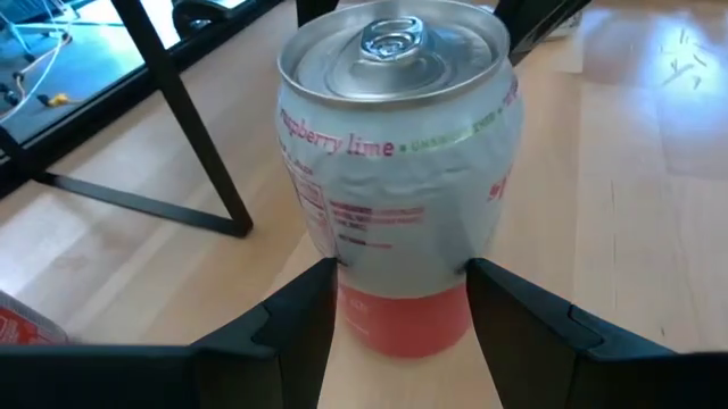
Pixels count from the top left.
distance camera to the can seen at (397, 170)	8.0 cm
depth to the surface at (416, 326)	12.9 cm
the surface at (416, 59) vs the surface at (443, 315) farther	the surface at (443, 315)
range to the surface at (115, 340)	17.7 cm
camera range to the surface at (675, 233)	18.1 cm
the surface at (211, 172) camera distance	17.9 cm
